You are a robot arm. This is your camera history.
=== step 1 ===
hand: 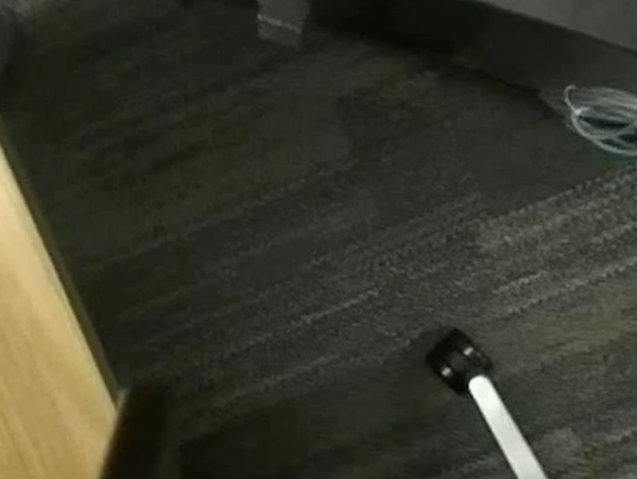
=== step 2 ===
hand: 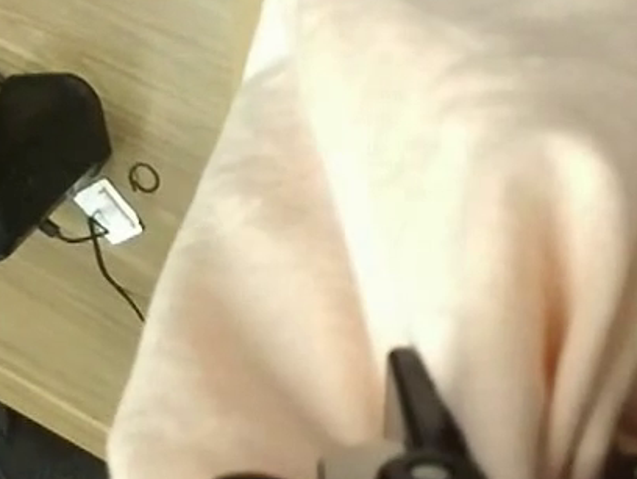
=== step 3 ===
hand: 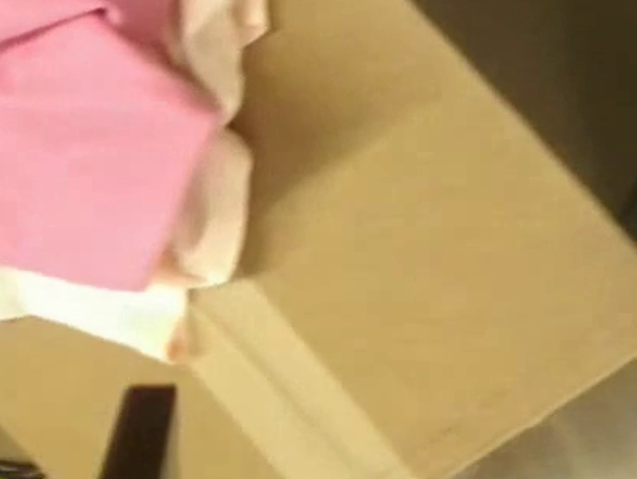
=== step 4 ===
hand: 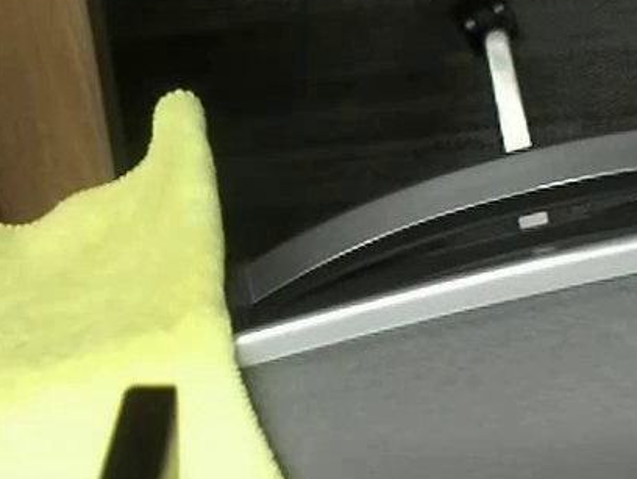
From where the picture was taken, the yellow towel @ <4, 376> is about 0.29 meters away.
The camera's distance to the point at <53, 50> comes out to 0.62 meters.
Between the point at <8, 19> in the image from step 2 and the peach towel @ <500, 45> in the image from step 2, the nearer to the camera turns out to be the peach towel @ <500, 45> in the image from step 2.
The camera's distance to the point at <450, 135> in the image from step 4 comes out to 1.33 meters.
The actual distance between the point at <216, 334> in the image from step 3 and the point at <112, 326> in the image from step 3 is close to 0.05 meters.
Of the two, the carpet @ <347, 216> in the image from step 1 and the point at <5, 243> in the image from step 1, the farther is the carpet @ <347, 216> in the image from step 1.
